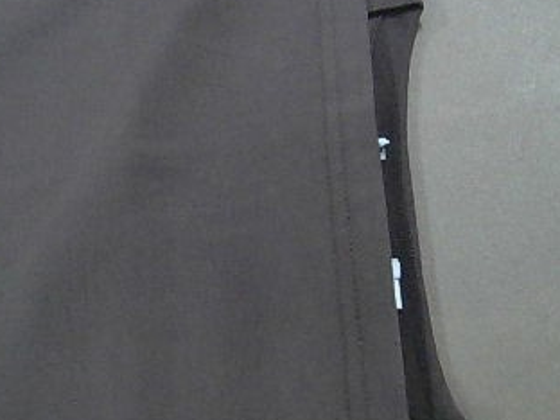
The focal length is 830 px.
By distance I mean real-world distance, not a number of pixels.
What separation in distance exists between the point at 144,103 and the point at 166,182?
0.04m

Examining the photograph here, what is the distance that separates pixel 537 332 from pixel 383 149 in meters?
0.09

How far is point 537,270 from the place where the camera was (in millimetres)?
289

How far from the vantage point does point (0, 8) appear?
40.3 cm

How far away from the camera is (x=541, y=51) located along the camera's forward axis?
1.058 ft

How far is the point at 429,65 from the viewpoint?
1.089 ft

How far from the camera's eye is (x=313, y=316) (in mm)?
300

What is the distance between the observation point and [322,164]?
32.3 centimetres

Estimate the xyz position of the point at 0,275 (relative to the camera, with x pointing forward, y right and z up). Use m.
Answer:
(0.340, -0.117, -0.027)

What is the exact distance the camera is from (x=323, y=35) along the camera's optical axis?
13.68 inches

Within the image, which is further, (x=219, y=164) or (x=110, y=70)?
(x=110, y=70)

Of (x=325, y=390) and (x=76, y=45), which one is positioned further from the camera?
(x=76, y=45)

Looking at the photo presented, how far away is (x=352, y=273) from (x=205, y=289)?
0.06 meters

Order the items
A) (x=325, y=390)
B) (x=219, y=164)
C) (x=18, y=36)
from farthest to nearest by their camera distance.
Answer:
(x=18, y=36) > (x=219, y=164) > (x=325, y=390)

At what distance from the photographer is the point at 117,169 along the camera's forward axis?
34.7 cm

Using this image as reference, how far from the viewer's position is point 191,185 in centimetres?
33.4

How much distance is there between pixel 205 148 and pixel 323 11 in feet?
0.25

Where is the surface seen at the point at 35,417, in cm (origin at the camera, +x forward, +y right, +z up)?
(31.0, -9.4, -8.0)

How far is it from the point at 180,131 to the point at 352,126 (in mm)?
72

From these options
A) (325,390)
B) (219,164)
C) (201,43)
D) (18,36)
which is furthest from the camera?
(18,36)

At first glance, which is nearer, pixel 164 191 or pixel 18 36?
pixel 164 191

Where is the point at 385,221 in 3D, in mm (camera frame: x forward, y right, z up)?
(307, 38, -4)

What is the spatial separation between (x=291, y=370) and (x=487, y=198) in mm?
93
